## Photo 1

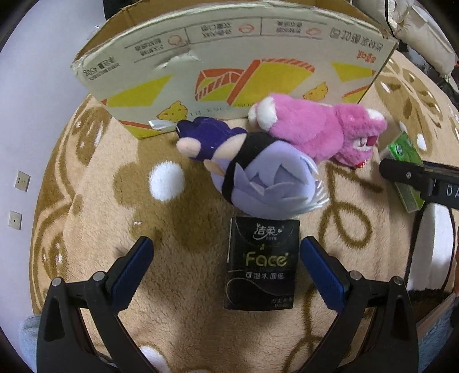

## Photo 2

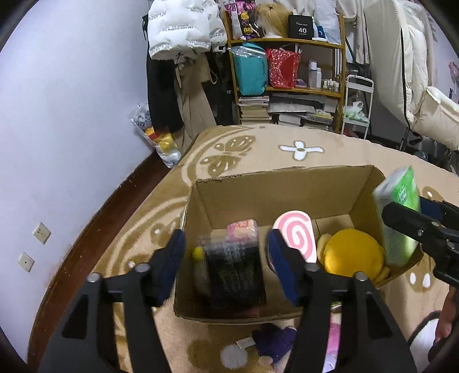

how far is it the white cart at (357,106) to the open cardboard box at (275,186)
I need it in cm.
110 cm
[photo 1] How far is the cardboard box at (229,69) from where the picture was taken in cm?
10 cm
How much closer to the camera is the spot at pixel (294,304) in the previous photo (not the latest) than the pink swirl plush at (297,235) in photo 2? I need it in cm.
8 cm
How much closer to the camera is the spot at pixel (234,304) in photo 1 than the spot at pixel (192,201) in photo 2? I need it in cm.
10 cm
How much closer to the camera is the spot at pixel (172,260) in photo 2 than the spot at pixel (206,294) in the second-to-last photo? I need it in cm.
3 cm
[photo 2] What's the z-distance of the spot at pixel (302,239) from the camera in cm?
19 cm
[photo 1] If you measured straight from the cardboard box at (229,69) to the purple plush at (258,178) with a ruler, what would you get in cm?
8 cm
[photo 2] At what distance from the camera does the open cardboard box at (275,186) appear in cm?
20 cm
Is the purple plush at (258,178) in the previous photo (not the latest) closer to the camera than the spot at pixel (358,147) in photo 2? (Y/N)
Y
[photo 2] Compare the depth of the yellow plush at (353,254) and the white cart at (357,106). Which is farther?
the white cart
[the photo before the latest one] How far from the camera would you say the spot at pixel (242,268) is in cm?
10 cm
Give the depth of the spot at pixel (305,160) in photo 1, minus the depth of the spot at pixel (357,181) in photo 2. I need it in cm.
-10 cm
